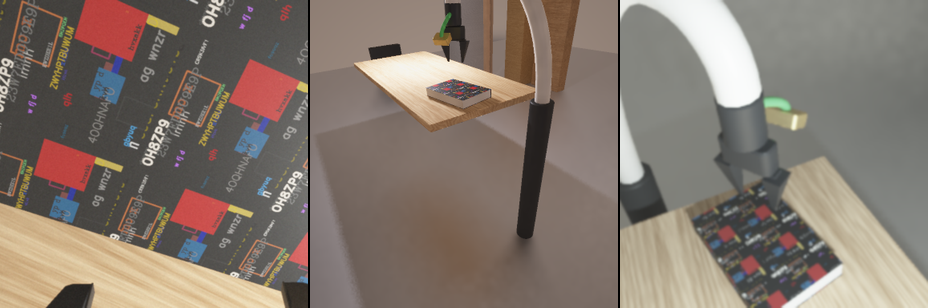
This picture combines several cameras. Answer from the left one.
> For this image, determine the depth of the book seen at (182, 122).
In this image, the depth of the book seen at (182, 122) is roughly 21.2cm.
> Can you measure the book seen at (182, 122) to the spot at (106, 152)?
The book seen at (182, 122) and the spot at (106, 152) are 4.4cm apart.
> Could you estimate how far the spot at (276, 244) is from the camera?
Along the camera's viewing axis, the spot at (276, 244) is 24.4cm out.
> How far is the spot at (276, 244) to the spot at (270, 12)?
The spot at (276, 244) and the spot at (270, 12) sit about 13.6cm from each other.
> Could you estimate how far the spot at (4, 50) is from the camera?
Relative to the camera, the spot at (4, 50) sits at a depth of 20.1cm.
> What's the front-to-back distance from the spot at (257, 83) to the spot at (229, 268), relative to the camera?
Relative to the spot at (257, 83), the spot at (229, 268) is further back by 5.6cm.
